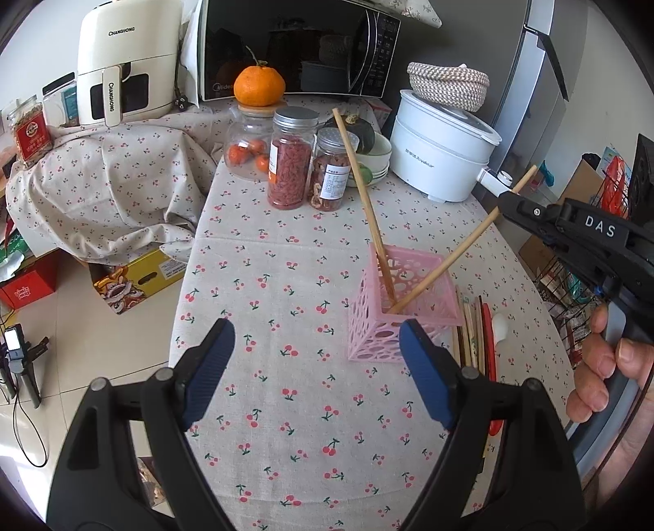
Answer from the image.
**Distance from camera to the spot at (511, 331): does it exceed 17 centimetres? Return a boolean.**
true

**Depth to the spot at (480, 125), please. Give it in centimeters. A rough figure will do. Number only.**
39

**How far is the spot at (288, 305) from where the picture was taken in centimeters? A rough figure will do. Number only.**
27

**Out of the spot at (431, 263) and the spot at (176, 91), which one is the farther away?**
spot at (176, 91)

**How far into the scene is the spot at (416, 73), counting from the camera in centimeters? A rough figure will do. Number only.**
36

